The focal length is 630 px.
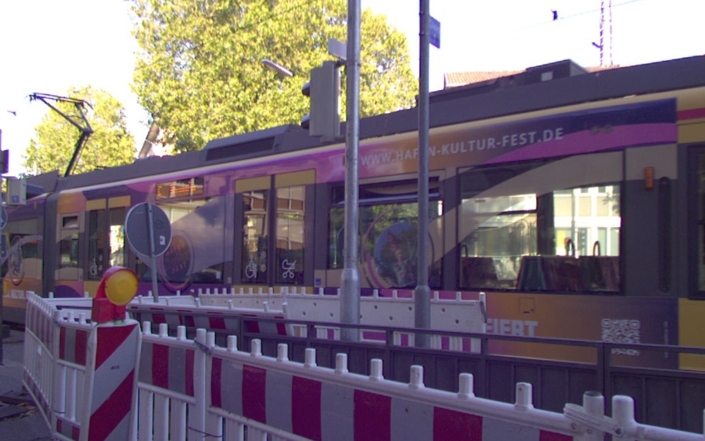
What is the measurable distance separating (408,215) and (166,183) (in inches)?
181

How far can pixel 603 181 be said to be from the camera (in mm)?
5875

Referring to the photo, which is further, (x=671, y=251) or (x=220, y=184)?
(x=220, y=184)

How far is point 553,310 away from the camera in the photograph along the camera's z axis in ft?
19.5

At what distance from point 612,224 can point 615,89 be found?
1.23 m

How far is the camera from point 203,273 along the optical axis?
360 inches

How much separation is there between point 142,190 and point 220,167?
79.7 inches

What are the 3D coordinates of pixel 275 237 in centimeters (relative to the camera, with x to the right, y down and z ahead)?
(-102, 22, 824)

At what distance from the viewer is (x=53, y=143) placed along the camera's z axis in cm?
5722

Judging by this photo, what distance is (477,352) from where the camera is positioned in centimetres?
636

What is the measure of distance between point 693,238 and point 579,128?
133 centimetres

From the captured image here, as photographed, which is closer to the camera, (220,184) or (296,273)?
(296,273)

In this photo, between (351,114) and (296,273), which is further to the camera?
(296,273)

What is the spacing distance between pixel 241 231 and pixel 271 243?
2.30 feet

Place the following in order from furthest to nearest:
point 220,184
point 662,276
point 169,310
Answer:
point 220,184, point 169,310, point 662,276

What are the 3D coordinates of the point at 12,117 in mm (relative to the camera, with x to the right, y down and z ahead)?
(-9382, -2769, 16984)

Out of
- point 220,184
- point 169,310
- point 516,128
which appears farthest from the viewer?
point 220,184

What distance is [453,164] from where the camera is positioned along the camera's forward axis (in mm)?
6689

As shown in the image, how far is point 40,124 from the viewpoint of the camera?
65.7 m

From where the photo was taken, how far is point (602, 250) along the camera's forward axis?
5.78 meters

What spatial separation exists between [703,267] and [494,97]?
99.4 inches

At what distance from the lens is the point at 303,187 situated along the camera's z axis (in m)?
8.01

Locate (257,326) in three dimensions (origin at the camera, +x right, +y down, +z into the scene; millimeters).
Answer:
(-801, 857, 5171)
